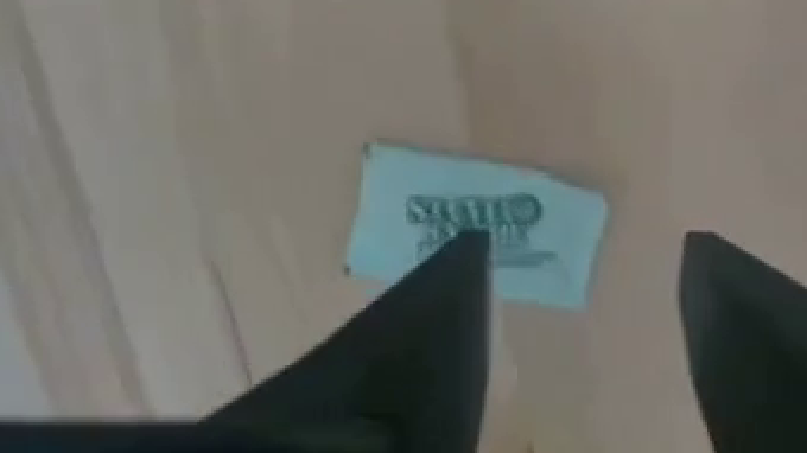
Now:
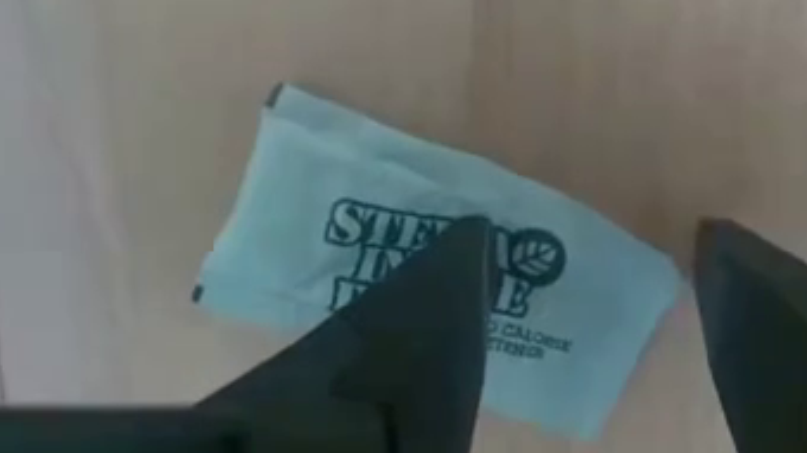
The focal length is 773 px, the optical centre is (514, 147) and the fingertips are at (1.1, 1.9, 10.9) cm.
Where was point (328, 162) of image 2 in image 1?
[402, 181]
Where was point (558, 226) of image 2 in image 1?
[535, 190]
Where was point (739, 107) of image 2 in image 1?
[612, 105]
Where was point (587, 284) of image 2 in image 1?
[556, 220]
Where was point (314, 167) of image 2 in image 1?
[395, 185]
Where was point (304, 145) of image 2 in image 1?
[388, 175]
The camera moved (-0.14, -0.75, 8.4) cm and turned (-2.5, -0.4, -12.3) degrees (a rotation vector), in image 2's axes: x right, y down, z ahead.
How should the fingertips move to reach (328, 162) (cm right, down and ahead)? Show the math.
Match in image 1: (402, 181)
Lens distortion: small
With the camera's turn undone = (402, 181) rotated by (2.5, 0.4, 12.3) degrees = (406, 123)
Disparity in x = 406 − 328 = 78 px
Pixels from centre = 406 − 514 = -108 px
Depth = (focal length × move right − pixels from centre × move ahead) / disparity = (773 × (-0.14) − (-108) × 8.4) / 78 = (-108.22 − (-907.2)) / 78 = 798.98 / 78 = 10.2 cm
Right of the camera = (x − centre x) × depth / focal length = (328 − 514) × 10.2 / 773 = -2.5 cm
Down from the camera = (y − centre y) × depth / focal length = (162 − 147) × 10.2 / 773 = 0.2 cm
Offset = (right, down, depth) − fingertips = (-2.5, 0.2, 10.2) − (1.1, 1.9, 10.9) = (-3.6, -1.7, -0.7) cm
If I closed now, would that point be between the fingertips? maybe
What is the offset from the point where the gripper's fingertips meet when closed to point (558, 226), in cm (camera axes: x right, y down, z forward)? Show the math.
Match in image 1: (535, 190)
Lens distortion: small
With the camera's turn undone = (535, 190) rotated by (2.5, 0.4, 12.3) degrees = (534, 161)
Disparity in y = 161 − 226 = -65 px
Pixels from centre = 161 − 147 = 14 px
Depth = (focal length × move down − pixels from centre × move ahead) / disparity = (773 × (-0.75) − 14 × 8.4) / (-65) = (-579.75 − 117.6) / (-65) = -697.35 / (-65) = 10.7 cm
Right of the camera = (x − centre x) × depth / focal length = (558 − 514) × 10.7 / 773 = 0.6 cm
Down from the camera = (y − centre y) × depth / focal length = (226 − 147) × 10.7 / 773 = 1.1 cm
Offset = (right, down, depth) − fingertips = (0.6, 1.1, 10.7) − (1.1, 1.9, 10.9) = (-0.5, -0.8, -0.2) cm
If I closed now, would that point be between the fingertips? yes
